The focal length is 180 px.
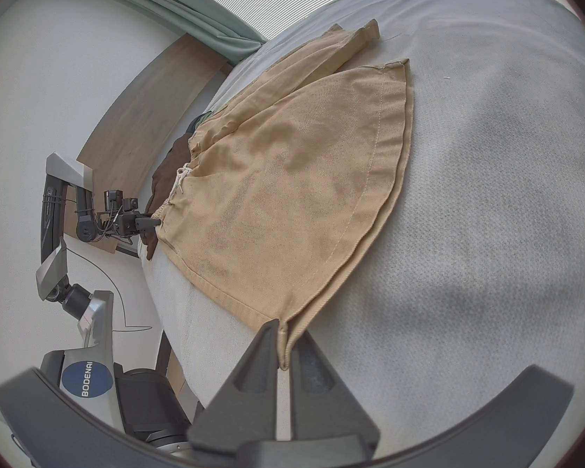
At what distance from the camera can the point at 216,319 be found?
0.497 ft

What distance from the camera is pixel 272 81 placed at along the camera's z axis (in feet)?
0.643

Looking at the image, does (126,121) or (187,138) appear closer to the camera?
(187,138)

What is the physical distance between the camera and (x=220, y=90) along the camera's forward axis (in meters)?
0.732

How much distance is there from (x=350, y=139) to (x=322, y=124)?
3.1 centimetres

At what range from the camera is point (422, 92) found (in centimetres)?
9.3

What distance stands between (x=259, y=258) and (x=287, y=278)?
0.108 ft

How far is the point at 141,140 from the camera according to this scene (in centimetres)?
70.5

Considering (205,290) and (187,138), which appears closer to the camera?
(205,290)

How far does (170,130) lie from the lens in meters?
0.812

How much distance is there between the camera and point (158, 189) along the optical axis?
18.90 inches

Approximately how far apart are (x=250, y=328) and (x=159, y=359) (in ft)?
4.696

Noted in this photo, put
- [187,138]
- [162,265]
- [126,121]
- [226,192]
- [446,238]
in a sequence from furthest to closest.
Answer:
[126,121] → [187,138] → [162,265] → [226,192] → [446,238]

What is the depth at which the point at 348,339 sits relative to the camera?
8.1 cm

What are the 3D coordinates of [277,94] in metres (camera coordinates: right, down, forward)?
(-0.017, -0.179, 0.196)

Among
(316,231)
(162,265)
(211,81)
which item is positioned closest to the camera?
(316,231)

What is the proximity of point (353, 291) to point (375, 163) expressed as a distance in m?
0.075

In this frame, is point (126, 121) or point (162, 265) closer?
point (162, 265)

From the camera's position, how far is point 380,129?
105 mm

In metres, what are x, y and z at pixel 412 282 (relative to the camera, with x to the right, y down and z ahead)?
(0.054, 0.022, 0.072)

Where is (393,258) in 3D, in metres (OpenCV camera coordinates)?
(0.048, 0.012, 0.081)
